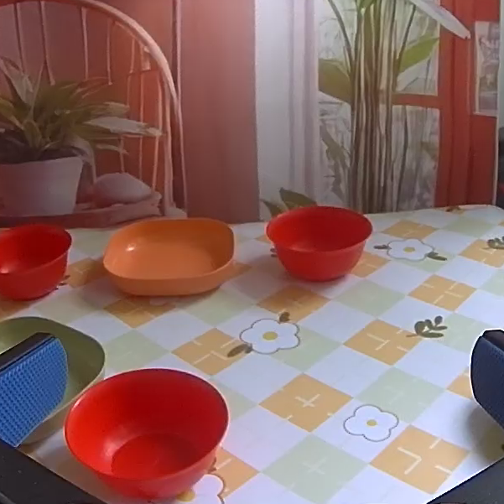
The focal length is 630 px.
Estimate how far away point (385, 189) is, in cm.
98.3
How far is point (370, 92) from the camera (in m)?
0.927
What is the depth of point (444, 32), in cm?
90.9
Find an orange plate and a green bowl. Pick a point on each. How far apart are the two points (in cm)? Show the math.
Orange plate: pixel (169, 256), depth ≈ 73.4 cm
Green bowl: pixel (85, 358), depth ≈ 52.4 cm
Offset across the image ≈ 8.3 cm
Depth offset = 73.4 - 52.4 = 21.0 cm
Distance = √(offset across the image² + depth offset²) = √(8.3² + 21.0²) = 22.6 cm
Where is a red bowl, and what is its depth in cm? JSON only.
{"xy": [146, 430], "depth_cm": 45.7}
